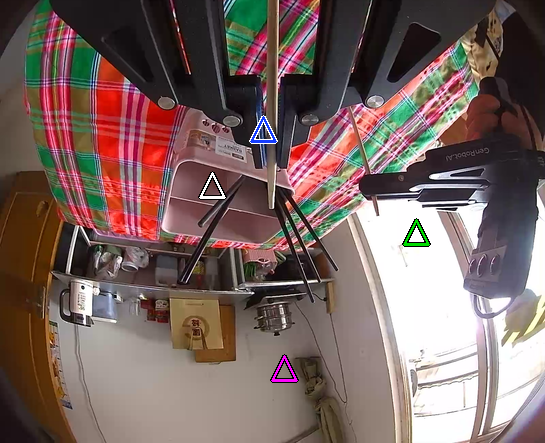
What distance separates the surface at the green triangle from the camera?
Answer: The surface at the green triangle sits 315 cm from the camera.
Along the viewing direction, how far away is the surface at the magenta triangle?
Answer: In camera coordinates, the surface at the magenta triangle has a depth of 138 cm.
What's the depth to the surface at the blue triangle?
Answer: The distance from the camera to the surface at the blue triangle comes out to 9 cm.
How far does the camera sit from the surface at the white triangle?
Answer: In camera coordinates, the surface at the white triangle has a depth of 25 cm.
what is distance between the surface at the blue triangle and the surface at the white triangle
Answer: The surface at the white triangle lies at a distance from the surface at the blue triangle of about 17 cm.
